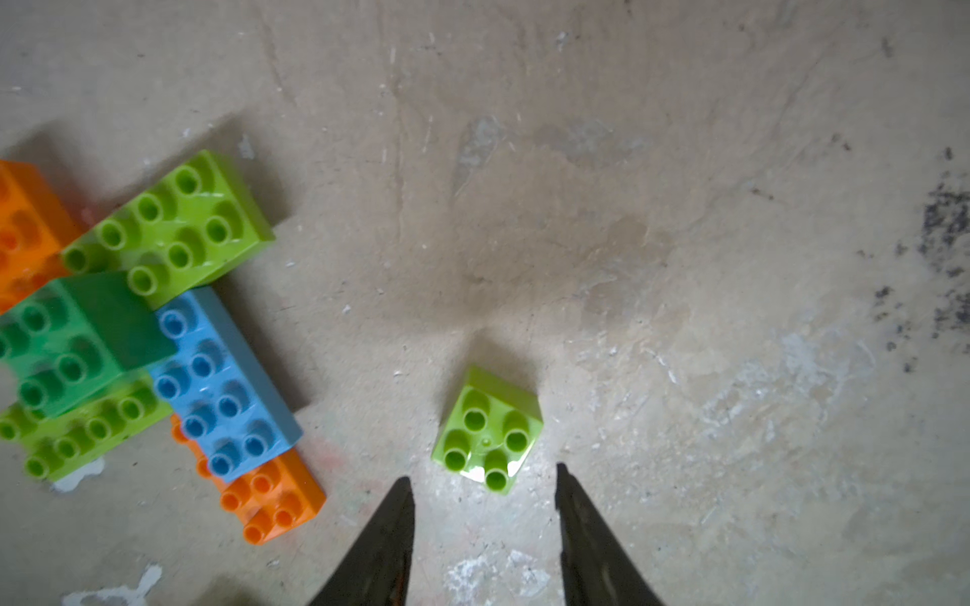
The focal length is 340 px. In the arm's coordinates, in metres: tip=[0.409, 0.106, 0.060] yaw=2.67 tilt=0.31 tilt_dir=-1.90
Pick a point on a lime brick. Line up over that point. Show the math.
Lime brick: pixel (493, 425)
Going straight down, the gripper lands at: (488, 440)
Offset right in the picture ~ 0.002 m
Offset up in the picture ~ 0.005 m
Picture right, in the arm's axes = (cos(yaw), sin(yaw)) = (cos(2.67), sin(2.67)) = (-0.891, 0.454)
Picture up, in the arm's axes = (-sin(yaw), cos(yaw)) = (-0.454, -0.891)
Move = offset right * picture right + offset up * picture up = 0.002 * (-0.891, 0.454) + 0.005 * (-0.454, -0.891) = (-0.004, -0.004) m
Goal = tip + move = (0.409, 0.106) + (-0.004, -0.004) = (0.405, 0.102) m
Distance to move = sqrt((-0.004)**2 + (-0.004)**2) = 0.006 m
Lined up already (within 0.02 m)? 0.006 < 0.02, so yes
